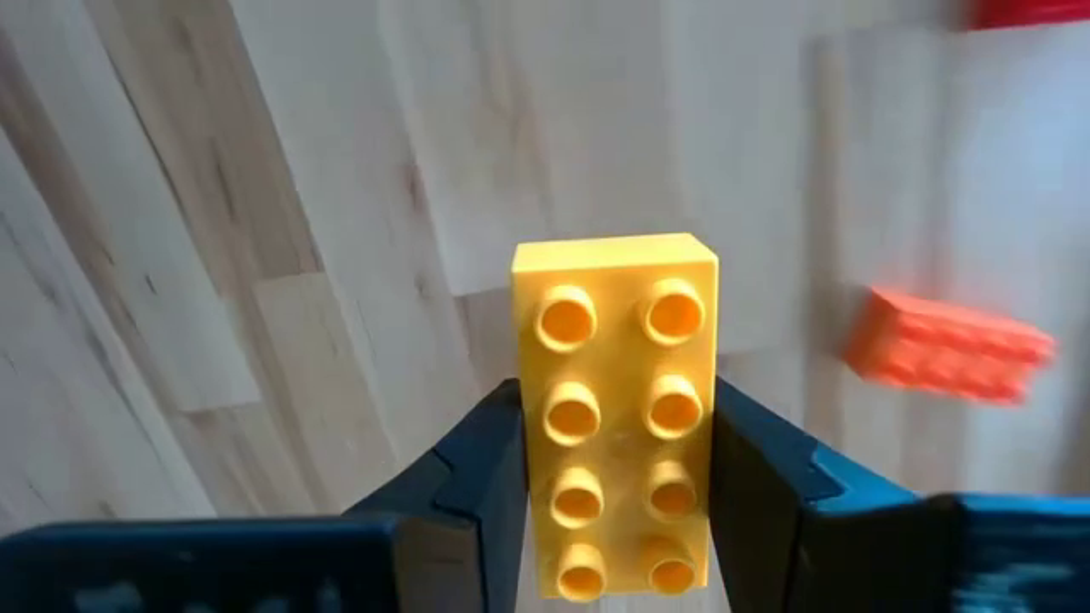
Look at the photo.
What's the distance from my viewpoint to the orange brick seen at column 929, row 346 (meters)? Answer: 0.205 m.
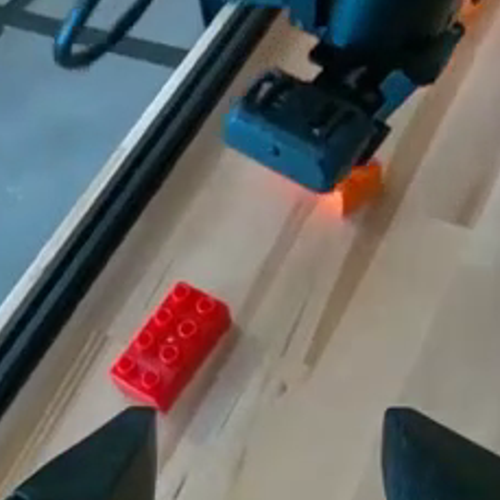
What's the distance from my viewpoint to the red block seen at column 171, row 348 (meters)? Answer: 0.358 m.
